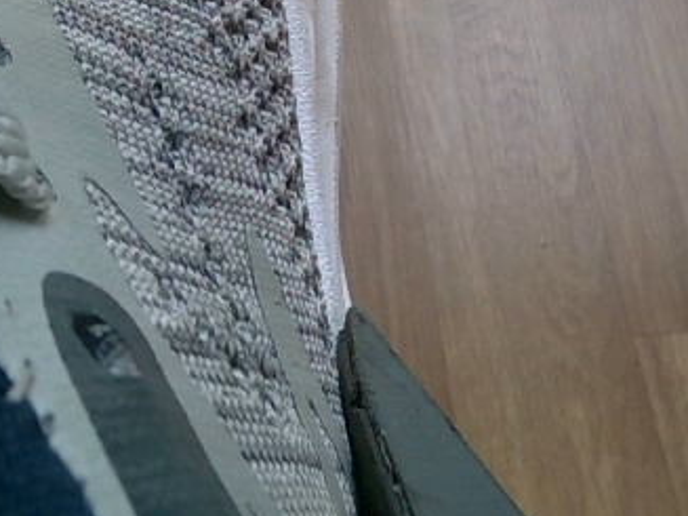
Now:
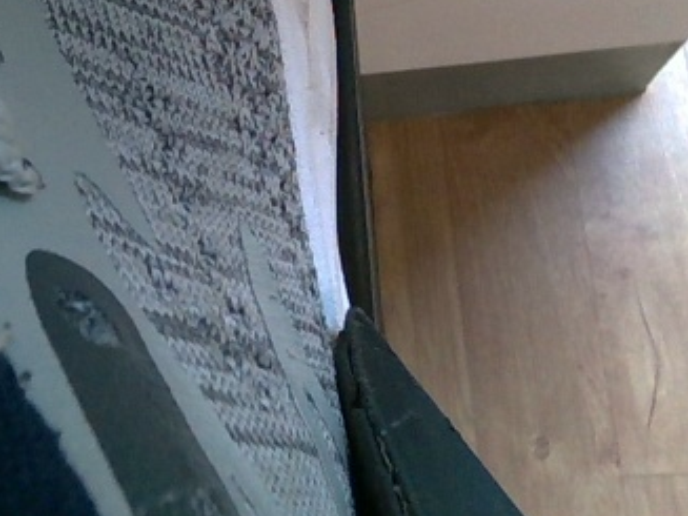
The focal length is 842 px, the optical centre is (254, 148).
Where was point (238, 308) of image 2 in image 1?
moved
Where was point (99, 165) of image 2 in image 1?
moved
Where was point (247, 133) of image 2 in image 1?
moved
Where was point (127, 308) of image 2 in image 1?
moved
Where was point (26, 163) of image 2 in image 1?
moved
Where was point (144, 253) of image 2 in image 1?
moved
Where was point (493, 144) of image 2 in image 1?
hidden
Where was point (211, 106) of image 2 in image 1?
moved
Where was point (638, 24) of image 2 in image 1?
hidden
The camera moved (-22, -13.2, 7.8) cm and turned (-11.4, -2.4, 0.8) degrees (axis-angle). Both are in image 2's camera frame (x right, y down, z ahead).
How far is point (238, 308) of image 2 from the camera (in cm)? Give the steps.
In image 1: it moved, so can't triangulate
Depth ~ 7.5 cm
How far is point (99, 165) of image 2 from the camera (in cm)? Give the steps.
In image 1: it moved, so can't triangulate
Depth ~ 7.0 cm
